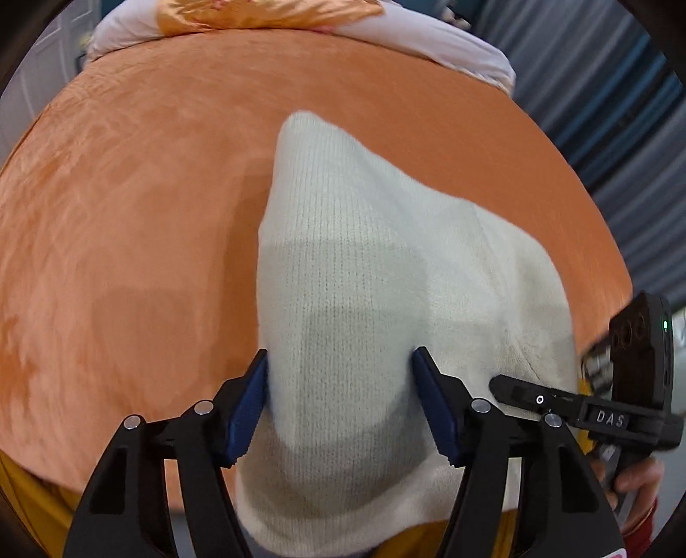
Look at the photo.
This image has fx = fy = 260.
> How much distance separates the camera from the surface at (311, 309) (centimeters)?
Roughly 11.1 centimeters.
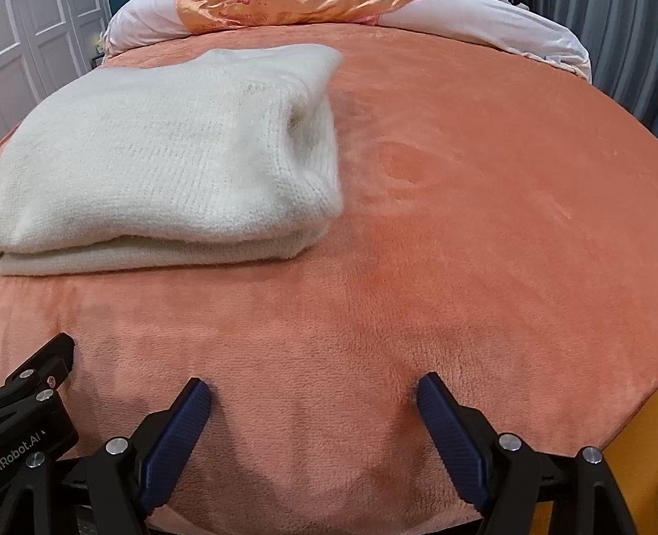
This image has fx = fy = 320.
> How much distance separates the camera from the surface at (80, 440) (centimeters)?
Roughly 10.0 centimeters.
